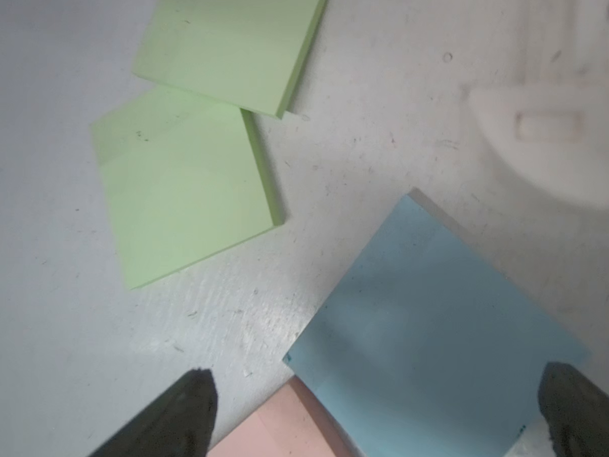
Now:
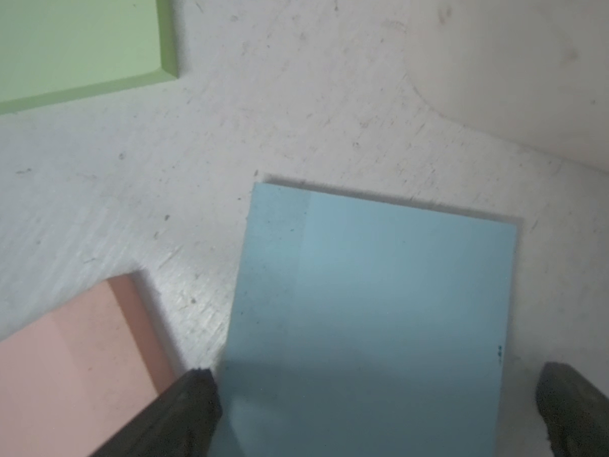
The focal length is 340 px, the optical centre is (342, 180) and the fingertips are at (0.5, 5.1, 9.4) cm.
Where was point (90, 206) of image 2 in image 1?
[242, 333]
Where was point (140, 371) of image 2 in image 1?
[326, 451]
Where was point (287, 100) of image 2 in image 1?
[369, 225]
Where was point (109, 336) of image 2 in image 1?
[299, 426]
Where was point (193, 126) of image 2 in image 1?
[302, 259]
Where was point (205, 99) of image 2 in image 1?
[306, 237]
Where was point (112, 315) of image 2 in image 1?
[298, 410]
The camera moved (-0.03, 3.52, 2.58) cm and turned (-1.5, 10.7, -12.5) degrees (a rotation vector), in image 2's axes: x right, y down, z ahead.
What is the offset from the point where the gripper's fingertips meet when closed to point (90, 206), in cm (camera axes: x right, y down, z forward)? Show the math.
Same point in image 1: (242, 333)
Lens distortion: small, but non-square pixels can throw off triangulation
Estimated depth ~ 10.6 cm
Right of the camera = (x - centre x) * depth / focal length = (90 - 342) * 10.6 / 340 = -7.9 cm
Down from the camera = (y - centre y) * depth / focal length = (206 - 180) * 10.6 / 340 = 0.8 cm
From the fingertips = (right, down, depth) - fingertips = (-7.9, 0.8, 10.6) - (0.5, 5.1, 9.4) = (-8.4, -4.3, 1.2) cm
If I closed now, would that point be between the fingertips? no
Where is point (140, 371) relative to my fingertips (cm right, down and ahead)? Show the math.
Same point in image 1: (326, 451)
Lens distortion: small, but non-square pixels can throw off triangulation
Estimated depth ~ 9.5 cm
Right of the camera ~ -5.7 cm
Down from the camera ~ 5.0 cm
From the fingertips = (right, down, depth) - fingertips = (-5.7, 5.0, 9.5) - (0.5, 5.1, 9.4) = (-6.2, -0.1, 0.1) cm
If I closed now, would that point be between the fingertips? no
